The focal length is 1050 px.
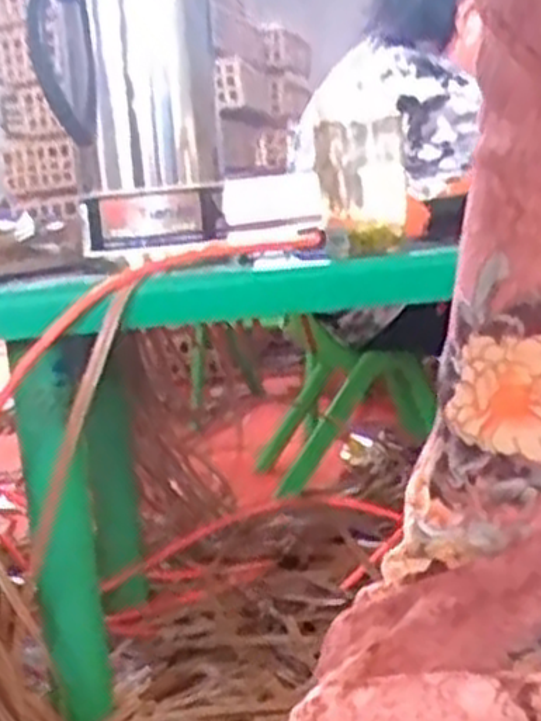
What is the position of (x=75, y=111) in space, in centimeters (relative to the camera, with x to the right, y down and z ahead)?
(-20.0, -25.4, 109.3)

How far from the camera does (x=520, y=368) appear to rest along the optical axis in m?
0.27

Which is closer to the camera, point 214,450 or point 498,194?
point 498,194

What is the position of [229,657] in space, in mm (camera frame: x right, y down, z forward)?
(-49, 356, 1250)

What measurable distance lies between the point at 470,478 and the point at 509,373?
0.04 meters

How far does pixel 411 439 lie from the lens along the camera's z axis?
2155 millimetres

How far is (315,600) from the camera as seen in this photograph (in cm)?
138.9

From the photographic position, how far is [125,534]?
162.8 centimetres

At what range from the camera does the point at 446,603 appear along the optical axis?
29.6 centimetres

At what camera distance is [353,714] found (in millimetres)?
303

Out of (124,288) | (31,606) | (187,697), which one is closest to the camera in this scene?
(124,288)

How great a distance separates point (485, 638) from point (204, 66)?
918 mm

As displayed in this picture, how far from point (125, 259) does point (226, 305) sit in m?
0.23

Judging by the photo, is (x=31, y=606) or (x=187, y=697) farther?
(x=187, y=697)

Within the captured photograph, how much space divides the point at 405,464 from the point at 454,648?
1.81 metres

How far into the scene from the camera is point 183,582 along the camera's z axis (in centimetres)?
146.1

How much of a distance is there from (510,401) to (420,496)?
0.06 meters

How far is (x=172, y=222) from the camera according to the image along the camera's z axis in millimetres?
1078

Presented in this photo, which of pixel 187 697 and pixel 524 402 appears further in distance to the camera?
pixel 187 697

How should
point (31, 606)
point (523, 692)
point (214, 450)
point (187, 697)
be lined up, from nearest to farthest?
point (523, 692) < point (31, 606) < point (187, 697) < point (214, 450)

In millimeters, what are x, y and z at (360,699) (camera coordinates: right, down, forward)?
(26, 99, 305)

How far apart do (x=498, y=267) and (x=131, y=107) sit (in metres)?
0.89

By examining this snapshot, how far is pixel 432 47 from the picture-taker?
1.71m
